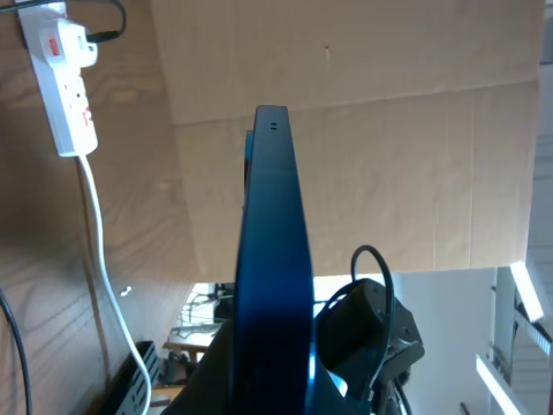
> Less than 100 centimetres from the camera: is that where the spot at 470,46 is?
Yep
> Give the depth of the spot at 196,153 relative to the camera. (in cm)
87.7 centimetres
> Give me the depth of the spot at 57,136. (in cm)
43.3 centimetres
